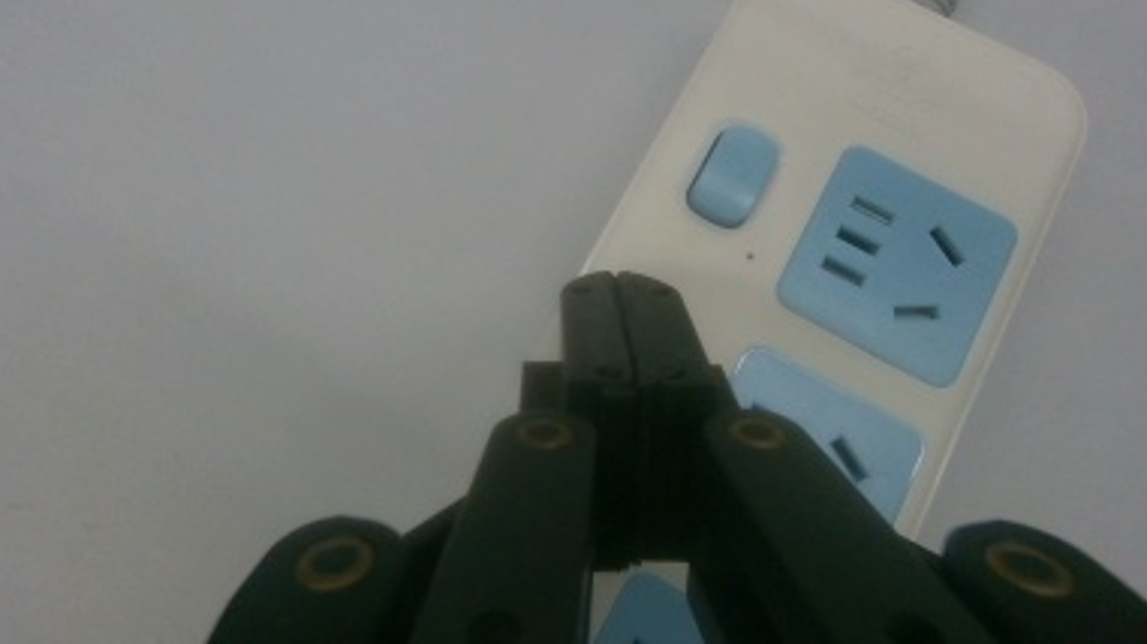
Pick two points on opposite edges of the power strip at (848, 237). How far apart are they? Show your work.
Physical size ≈ 7.0 cm
Endpoints: (657, 142), (1007, 317)
Size in the image = √((1007 − 657)² + (317 − 142)²) = 391 px
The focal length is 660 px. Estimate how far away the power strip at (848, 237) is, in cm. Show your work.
Distance from the camera = focal length × physical size / size in the image = 660 × 7.0 / 391 = 11.8 cm
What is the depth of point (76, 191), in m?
0.150
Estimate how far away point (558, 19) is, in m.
0.159
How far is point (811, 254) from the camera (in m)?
0.117
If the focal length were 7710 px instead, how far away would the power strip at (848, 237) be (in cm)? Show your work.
Distance from the camera = focal length × physical size / size in the image = 7710 × 7.0 / 391 = 138.0 cm
